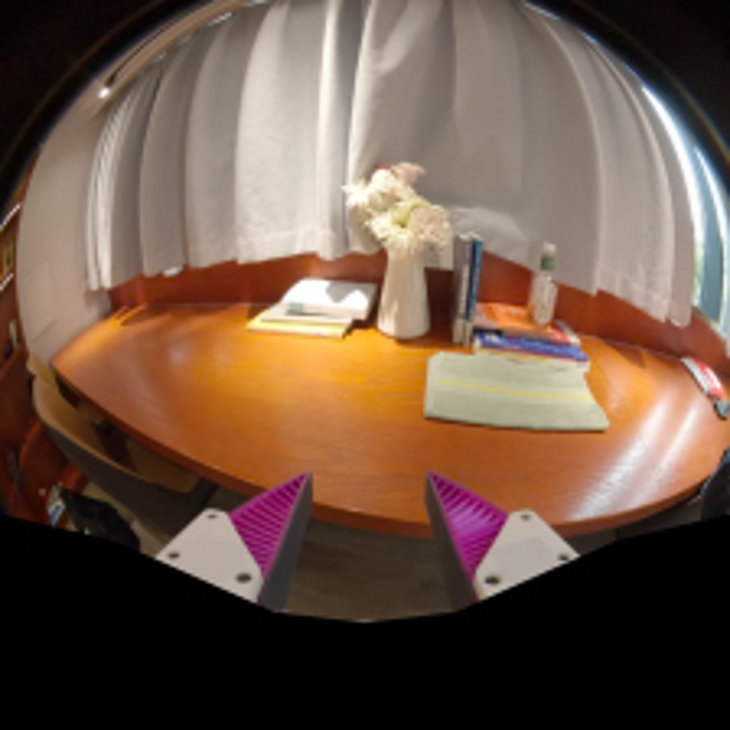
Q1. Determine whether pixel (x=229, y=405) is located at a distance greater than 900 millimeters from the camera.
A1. no

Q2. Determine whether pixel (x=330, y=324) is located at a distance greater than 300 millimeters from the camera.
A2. yes

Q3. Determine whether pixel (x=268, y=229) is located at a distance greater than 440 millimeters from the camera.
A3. yes

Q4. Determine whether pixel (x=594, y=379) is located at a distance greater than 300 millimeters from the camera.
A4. yes

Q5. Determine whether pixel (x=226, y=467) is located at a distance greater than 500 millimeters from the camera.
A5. no

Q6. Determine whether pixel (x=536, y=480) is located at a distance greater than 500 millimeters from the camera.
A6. no

